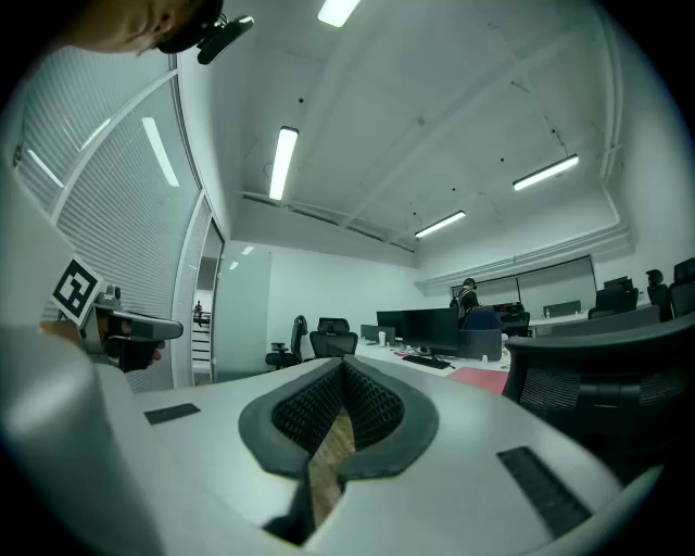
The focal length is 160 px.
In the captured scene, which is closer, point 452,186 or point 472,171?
point 472,171

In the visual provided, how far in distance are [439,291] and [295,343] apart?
13.307 feet

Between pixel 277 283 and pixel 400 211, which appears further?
pixel 400 211

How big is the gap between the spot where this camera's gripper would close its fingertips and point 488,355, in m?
1.496

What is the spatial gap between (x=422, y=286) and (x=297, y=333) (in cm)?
397.2

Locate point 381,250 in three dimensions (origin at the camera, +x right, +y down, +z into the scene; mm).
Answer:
(969, -671, 4514)

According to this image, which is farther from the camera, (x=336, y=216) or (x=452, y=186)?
(x=336, y=216)

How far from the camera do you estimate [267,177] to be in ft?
8.752

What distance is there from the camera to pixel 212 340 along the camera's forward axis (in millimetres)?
2083

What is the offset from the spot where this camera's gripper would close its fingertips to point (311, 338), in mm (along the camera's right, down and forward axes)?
(-379, 634, 1563)

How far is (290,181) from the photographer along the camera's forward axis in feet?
8.926

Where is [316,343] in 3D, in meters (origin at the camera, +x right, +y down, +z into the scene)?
(-0.325, 0.739, 1.649)

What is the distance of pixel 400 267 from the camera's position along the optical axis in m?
4.658

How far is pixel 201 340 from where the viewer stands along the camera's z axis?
79.88 inches

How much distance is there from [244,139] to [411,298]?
514.6 cm

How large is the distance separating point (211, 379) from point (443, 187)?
5295 millimetres

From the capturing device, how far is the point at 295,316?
9.735ft

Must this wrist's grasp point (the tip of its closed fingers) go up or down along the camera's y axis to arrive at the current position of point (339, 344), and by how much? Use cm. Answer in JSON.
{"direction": "down", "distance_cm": 66.9}

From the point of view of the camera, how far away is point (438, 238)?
4423 millimetres

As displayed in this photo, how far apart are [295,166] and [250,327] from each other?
2.841 m

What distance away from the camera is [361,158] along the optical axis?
2.321 m

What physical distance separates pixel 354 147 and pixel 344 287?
105.65 inches

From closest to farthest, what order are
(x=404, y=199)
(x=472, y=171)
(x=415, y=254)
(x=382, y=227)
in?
1. (x=472, y=171)
2. (x=404, y=199)
3. (x=382, y=227)
4. (x=415, y=254)

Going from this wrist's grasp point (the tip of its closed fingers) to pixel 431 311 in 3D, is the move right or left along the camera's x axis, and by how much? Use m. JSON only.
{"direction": "right", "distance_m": 0.757}

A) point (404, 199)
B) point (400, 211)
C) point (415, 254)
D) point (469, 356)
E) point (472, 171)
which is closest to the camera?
point (469, 356)

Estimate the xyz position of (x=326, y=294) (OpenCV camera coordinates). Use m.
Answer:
(-0.433, 0.429, 3.371)

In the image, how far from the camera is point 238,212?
2.937m
